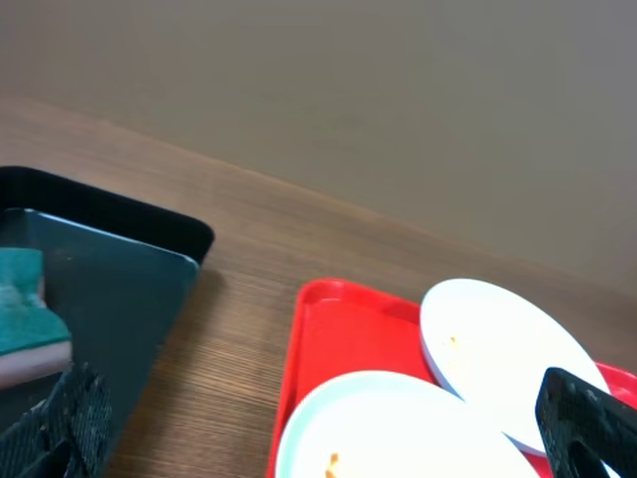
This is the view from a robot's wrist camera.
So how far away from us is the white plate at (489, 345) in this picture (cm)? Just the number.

42.2

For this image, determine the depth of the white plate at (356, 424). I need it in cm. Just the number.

29.8

